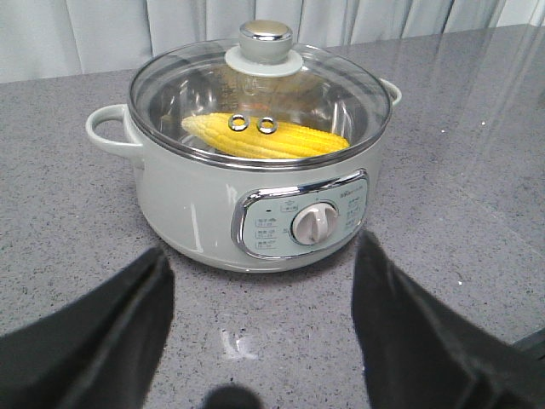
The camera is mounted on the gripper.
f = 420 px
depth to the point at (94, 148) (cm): 53.3
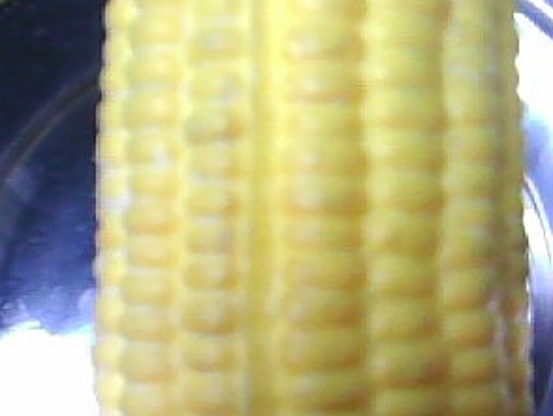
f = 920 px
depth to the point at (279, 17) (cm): 8.1
